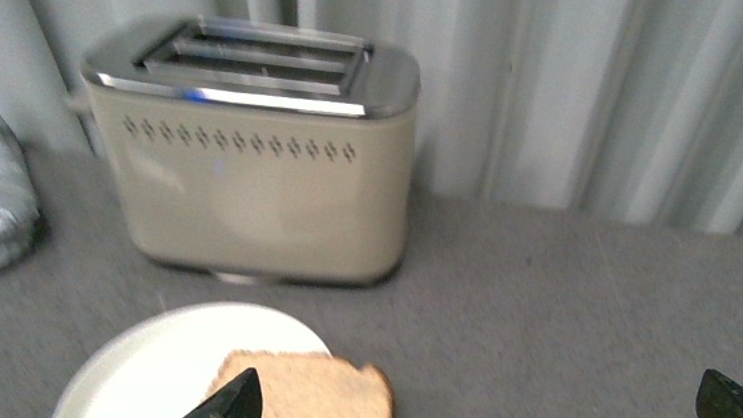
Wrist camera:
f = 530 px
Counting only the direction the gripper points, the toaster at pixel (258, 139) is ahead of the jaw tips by 30.0 cm.
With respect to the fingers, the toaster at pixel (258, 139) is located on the left.
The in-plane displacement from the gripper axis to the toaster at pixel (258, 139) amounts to 13.0 cm to the left and 4.3 cm down.
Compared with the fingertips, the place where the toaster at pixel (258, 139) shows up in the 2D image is higher.
